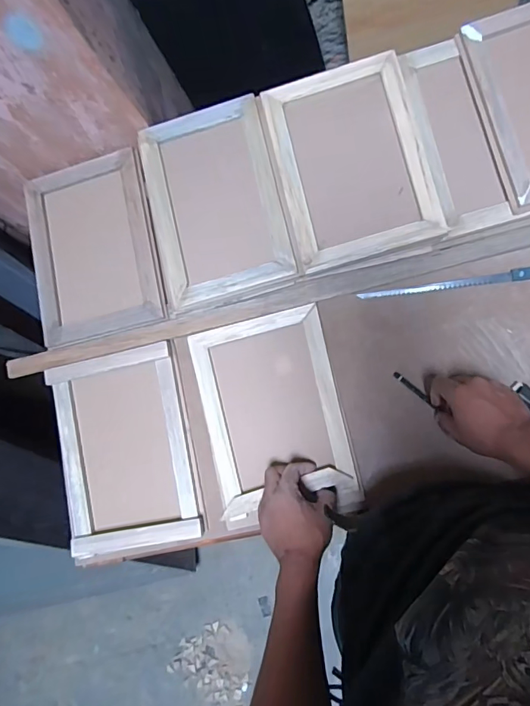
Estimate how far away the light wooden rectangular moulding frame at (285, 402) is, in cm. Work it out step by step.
Edges: (295, 307), (341, 512)
Real size ~ 30.8 cm
Size in the image = sqrt((341 - 295)**2 + (512 - 307)**2) = 210 px
Focal length ~ 450 px
Depth = focal length * real size / size in the image = 450 * 30.8 / 210 = 66.0 cm
